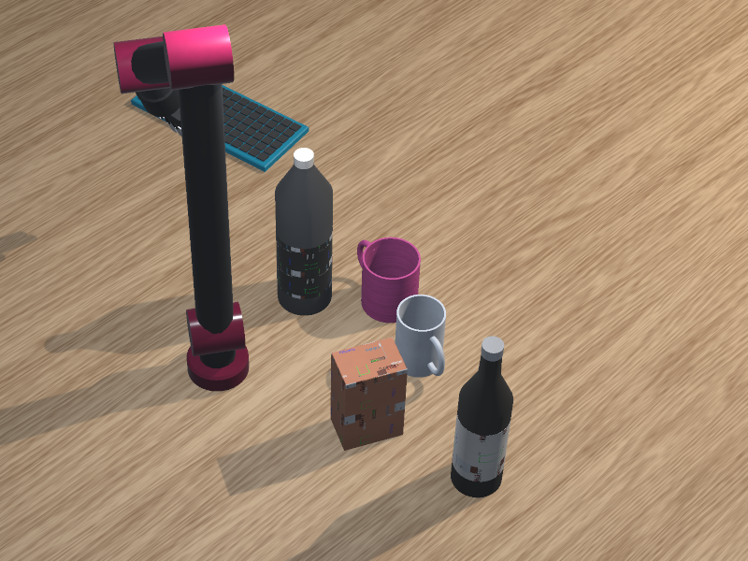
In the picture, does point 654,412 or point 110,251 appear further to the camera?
point 110,251

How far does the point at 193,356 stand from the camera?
8.099ft

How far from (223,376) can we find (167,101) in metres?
0.424

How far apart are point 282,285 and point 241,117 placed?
447mm

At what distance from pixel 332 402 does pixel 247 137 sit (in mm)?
633

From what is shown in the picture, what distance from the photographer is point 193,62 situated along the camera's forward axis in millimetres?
1986

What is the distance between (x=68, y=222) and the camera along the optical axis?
2.702 metres

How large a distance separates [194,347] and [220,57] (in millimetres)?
556

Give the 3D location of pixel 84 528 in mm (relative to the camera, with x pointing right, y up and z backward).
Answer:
(-412, -354, -2294)

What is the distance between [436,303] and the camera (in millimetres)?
2465

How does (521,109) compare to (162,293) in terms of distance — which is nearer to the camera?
(162,293)

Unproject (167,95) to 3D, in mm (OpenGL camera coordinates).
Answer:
(-299, 268, -2336)

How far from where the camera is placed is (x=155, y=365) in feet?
8.203

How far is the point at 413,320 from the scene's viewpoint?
98.67 inches

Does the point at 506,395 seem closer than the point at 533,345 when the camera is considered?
Yes

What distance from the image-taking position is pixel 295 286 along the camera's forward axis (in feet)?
8.297

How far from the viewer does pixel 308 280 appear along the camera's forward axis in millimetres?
2516
